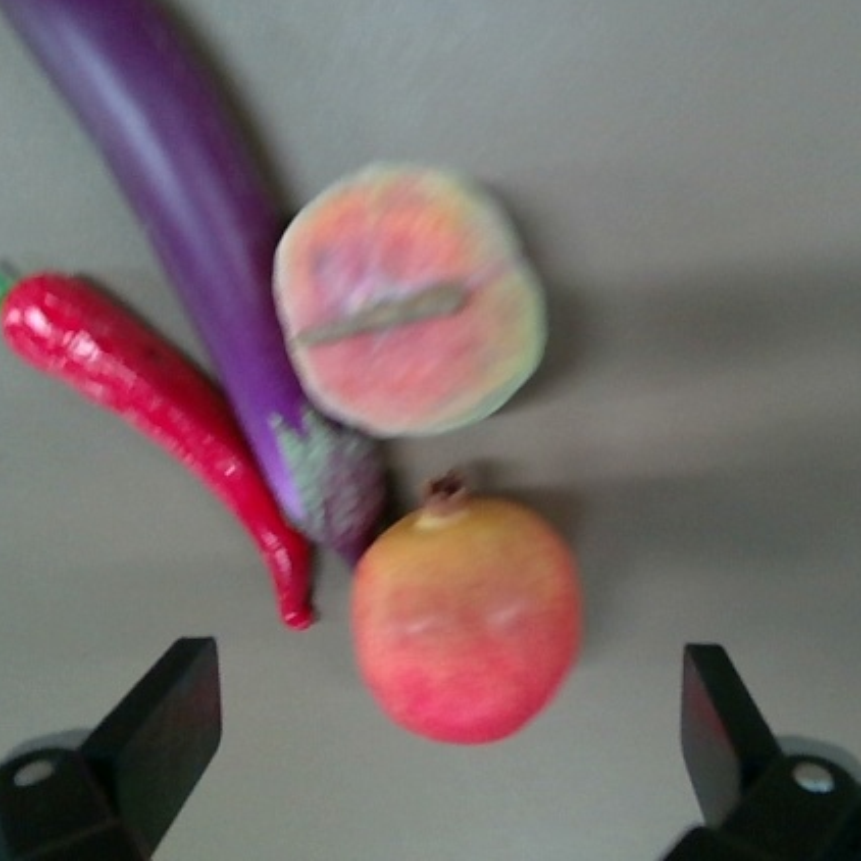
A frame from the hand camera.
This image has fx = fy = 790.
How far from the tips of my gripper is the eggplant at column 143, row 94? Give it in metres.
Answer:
About 0.185 meters
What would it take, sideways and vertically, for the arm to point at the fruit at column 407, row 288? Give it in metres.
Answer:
0.016 meters left, then 0.077 meters up
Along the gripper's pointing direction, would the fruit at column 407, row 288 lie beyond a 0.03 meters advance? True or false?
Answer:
True
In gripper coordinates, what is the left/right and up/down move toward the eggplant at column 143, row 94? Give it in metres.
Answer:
0.096 meters left, then 0.133 meters up
